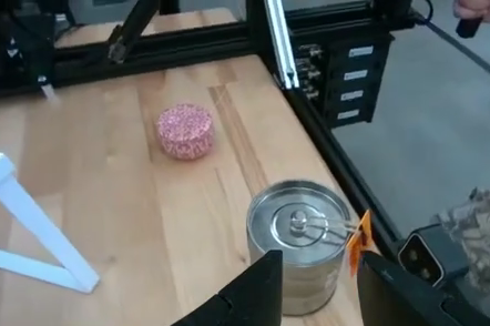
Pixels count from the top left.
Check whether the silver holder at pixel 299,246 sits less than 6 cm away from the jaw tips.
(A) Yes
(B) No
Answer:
B
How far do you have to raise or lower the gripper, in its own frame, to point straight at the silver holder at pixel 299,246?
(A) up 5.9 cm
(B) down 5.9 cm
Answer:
B
